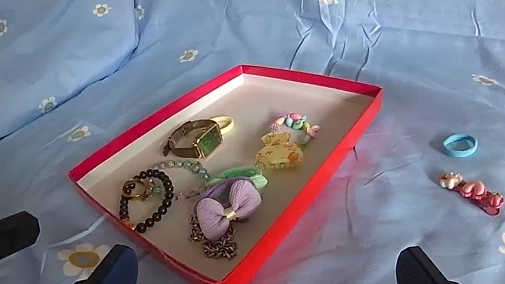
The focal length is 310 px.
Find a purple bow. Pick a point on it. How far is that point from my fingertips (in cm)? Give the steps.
Where the fingertips would meet: pixel (267, 243), depth ≈ 12.9 cm
Purple bow: pixel (214, 217), depth ≈ 20.8 cm
Ahead = object depth - fingertip depth = 20.8 - 12.9 = 7.9 cm
Right of the fingertips ≈ -3.5 cm
Down from the fingertips ≈ 0.4 cm
Distance = √(ahead² + right² + down²) = √(7.9² + (-3.5)² + 0.4²) = 8.6 cm
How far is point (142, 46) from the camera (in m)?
0.76
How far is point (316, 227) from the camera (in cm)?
20.9
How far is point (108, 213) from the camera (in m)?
0.21
